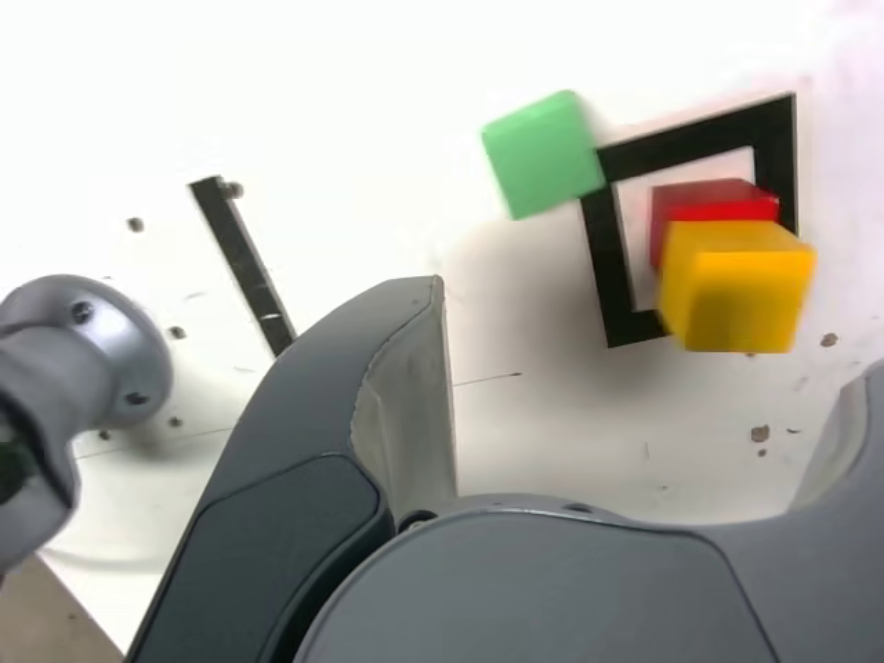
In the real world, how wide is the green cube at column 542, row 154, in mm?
42mm.
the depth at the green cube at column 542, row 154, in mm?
216mm.
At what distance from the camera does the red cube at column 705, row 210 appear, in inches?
8.6in.
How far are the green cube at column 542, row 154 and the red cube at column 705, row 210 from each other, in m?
0.071m.
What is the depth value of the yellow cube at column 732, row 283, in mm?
194mm.
